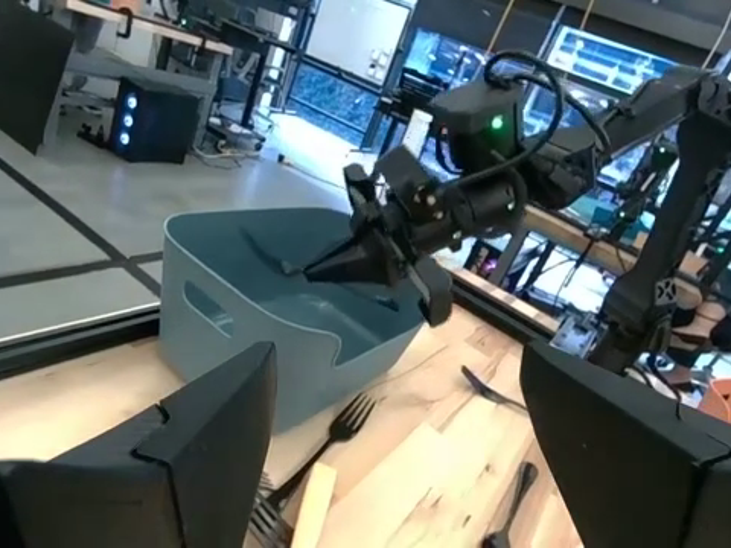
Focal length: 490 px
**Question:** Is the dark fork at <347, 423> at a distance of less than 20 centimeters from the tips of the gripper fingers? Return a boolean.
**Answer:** False

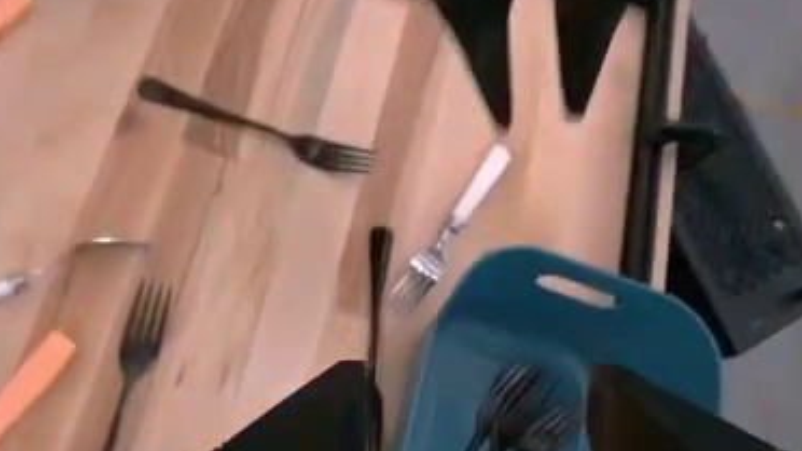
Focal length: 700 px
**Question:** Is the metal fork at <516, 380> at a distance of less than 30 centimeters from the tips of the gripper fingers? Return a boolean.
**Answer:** False

